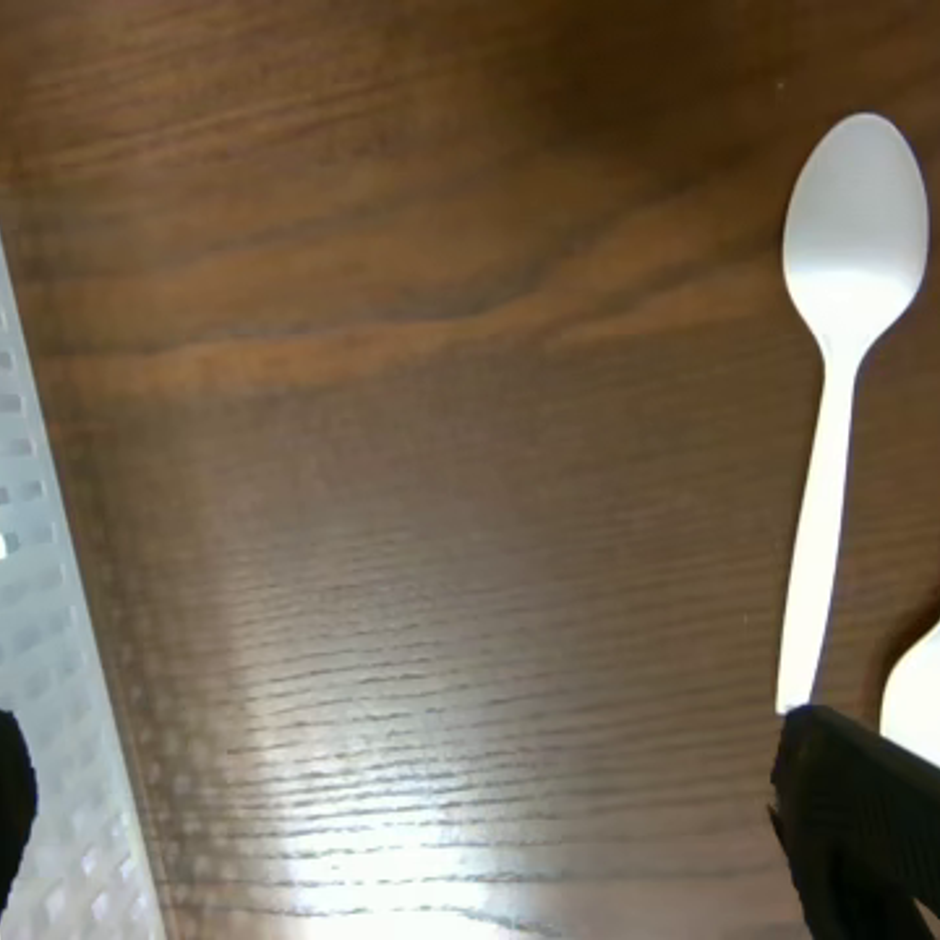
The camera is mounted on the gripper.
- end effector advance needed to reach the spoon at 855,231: 0.165 meters.
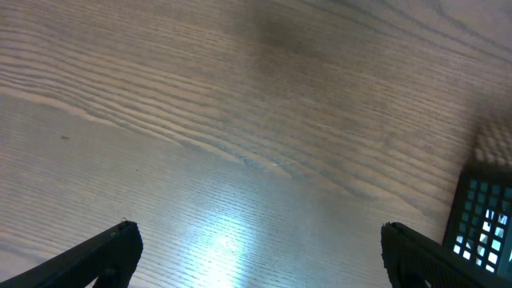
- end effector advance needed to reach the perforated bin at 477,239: 0.131 meters.
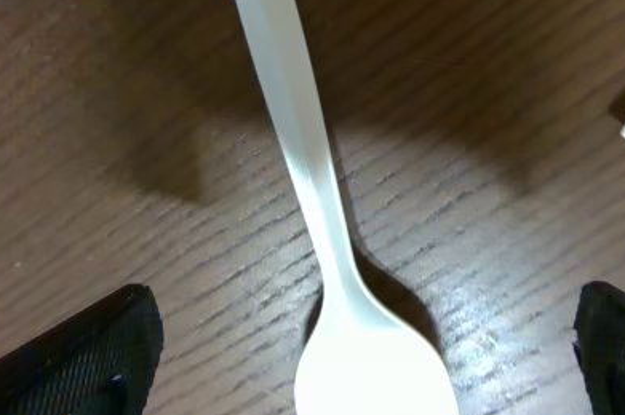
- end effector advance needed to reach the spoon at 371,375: 0.015 meters.
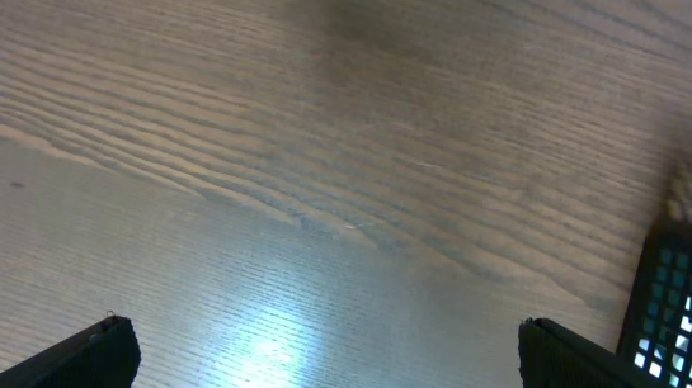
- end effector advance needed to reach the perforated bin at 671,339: 0.134 meters.
